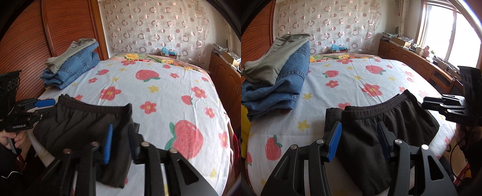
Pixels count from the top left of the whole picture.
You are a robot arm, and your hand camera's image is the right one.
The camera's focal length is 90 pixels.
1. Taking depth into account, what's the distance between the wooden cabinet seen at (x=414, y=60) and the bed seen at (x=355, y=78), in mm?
Approximately 1407 mm.
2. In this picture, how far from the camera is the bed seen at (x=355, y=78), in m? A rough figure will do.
Approximately 0.26 m.
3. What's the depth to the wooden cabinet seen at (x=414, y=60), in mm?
Approximately 1182 mm.
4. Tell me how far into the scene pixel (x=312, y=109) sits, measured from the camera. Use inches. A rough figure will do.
Approximately 7 in.
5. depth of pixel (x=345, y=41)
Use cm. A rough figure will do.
Approximately 163 cm.
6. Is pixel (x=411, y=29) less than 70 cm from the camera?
No.
